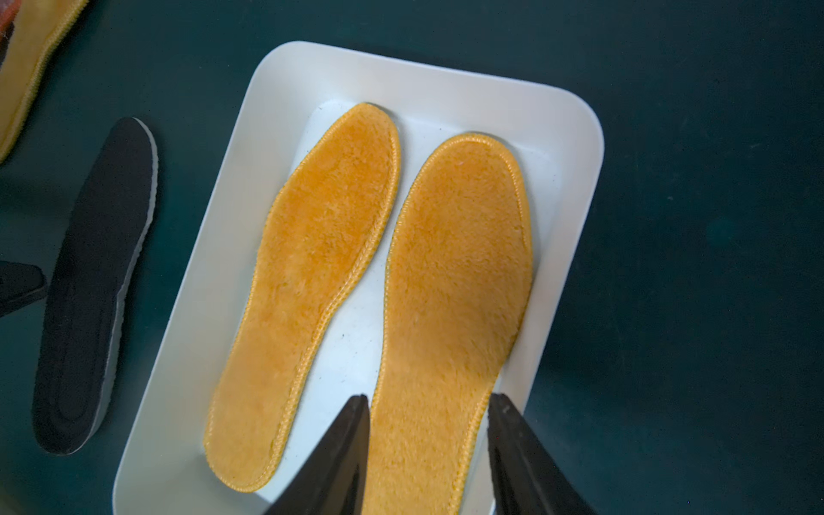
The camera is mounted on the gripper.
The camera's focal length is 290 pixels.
Operator: What's the distance to the black insole at pixel (110,220) from the camera position?
Robot: ~24.0 cm
Operator: What's the distance to the yellow insole at pixel (336,197) from the camera position?
Robot: ~18.7 cm
Operator: From the jaws, how far left or right is the black insole at pixel (110,220)?
Robot: left 25.7 cm
